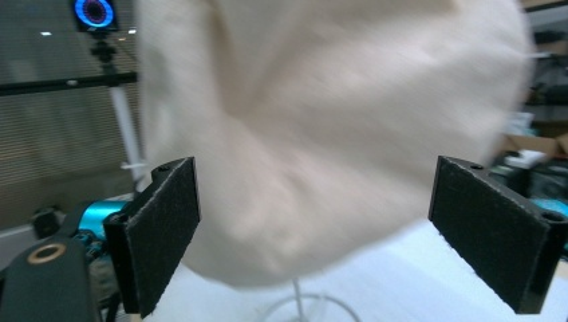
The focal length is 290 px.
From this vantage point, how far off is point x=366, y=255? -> I'd estimate 0.48 metres.
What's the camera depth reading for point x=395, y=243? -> Depth: 0.50 metres.
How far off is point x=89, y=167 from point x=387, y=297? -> I'd say 2.59 metres.
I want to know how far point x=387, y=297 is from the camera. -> 0.39 metres from the camera.
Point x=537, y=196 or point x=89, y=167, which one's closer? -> Pretty sure it's point x=537, y=196.
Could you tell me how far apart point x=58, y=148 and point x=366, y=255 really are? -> Best guess: 2.56 metres.
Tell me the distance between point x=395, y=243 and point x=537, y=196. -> It comes to 1.44 metres.
